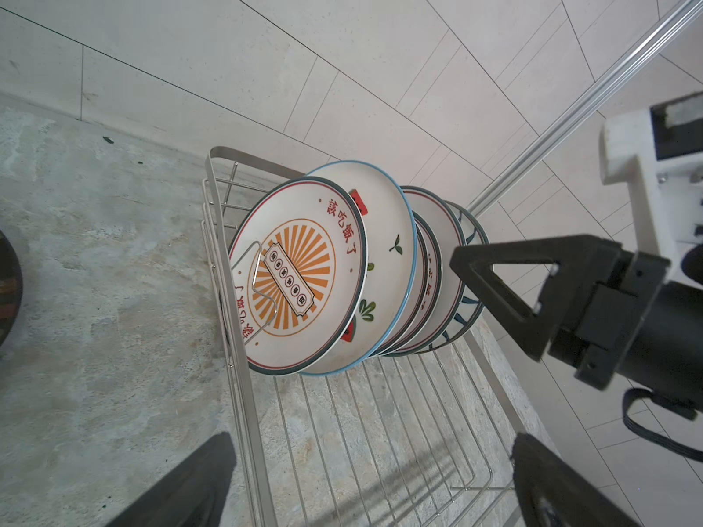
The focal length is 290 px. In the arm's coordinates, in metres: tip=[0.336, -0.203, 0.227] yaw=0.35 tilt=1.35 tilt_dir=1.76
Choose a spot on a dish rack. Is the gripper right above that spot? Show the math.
Dish rack: pixel (372, 445)
Spot straight below the gripper: below the picture
Error right in the picture ≈ 0.161 m
Error up in the picture ≈ 0.101 m
Picture right, in the arm's axes = (cos(yaw), sin(yaw)) = (cos(0.35), sin(0.35)) = (0.939, 0.343)
Picture up, in the arm's axes = (-sin(yaw), cos(yaw)) = (-0.343, 0.939)
Move = error right · picture right + error up · picture up = 0.161 · (0.939, 0.343) + 0.101 · (-0.343, 0.939) = (0.117, 0.150) m
Target = tip + move = (0.336, -0.203) + (0.117, 0.150) = (0.453, -0.053) m
Length of the move = √(0.117² + 0.150²) = 0.190 m
Lined up (within 0.02 m)? 0.190 ≥ 0.02, so no
